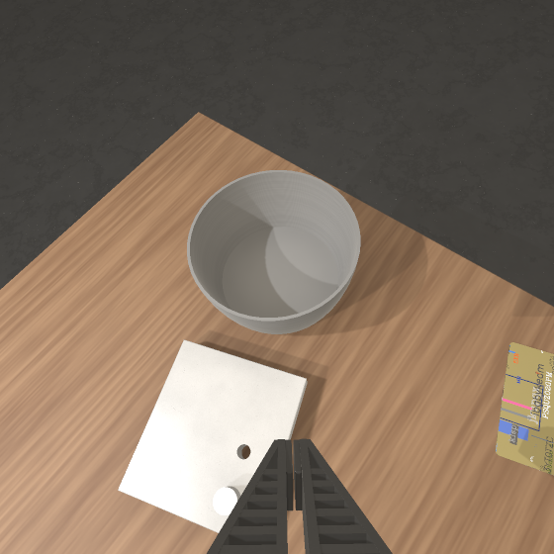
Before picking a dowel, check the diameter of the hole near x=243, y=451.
About 10mm.

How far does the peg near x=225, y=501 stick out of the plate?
About 14mm.

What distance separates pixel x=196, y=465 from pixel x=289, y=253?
About 185mm.

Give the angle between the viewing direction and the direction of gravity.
About 26°.

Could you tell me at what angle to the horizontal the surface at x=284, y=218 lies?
About 75°.

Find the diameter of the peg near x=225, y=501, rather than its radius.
About 16mm.

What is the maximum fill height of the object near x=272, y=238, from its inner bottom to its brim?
About 64mm.

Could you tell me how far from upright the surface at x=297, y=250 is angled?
About 90°.

